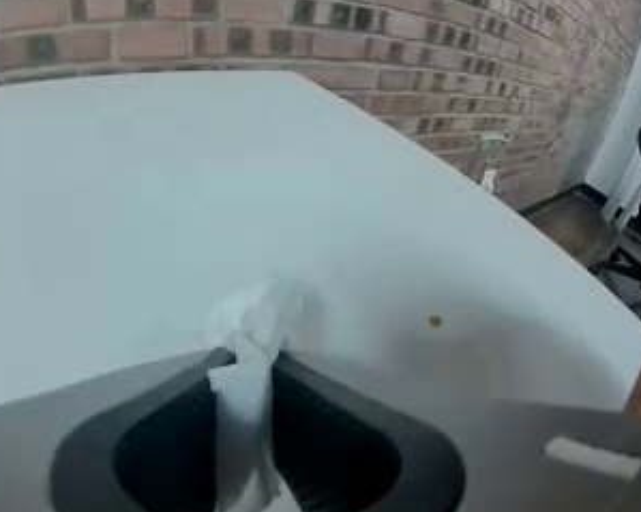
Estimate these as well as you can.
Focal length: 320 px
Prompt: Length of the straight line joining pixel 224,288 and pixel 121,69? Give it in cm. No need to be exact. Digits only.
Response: 45

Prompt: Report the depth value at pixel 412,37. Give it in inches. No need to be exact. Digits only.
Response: 25

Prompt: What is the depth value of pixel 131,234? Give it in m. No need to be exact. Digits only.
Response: 0.17

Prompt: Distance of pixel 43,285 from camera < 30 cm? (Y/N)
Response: Y

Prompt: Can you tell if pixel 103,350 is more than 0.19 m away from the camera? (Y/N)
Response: N

